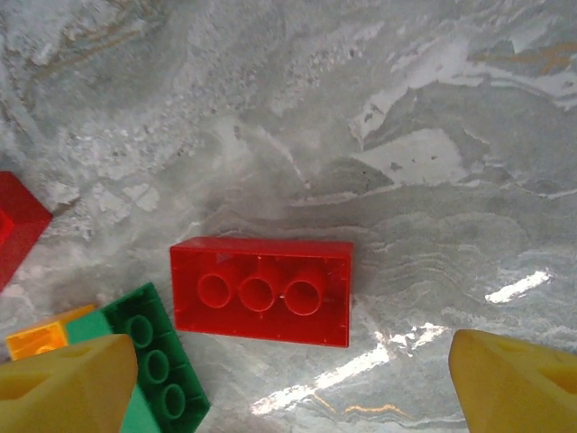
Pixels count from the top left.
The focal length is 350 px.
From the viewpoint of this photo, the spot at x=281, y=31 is 12.7 cm away.
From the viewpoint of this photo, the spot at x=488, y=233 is 12.1 cm away.
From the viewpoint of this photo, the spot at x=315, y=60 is 12.6 cm away.
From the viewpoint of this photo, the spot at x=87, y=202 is 15.7 cm away.
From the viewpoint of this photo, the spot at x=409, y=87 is 12.0 cm away.
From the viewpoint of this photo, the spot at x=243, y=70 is 13.2 cm away.
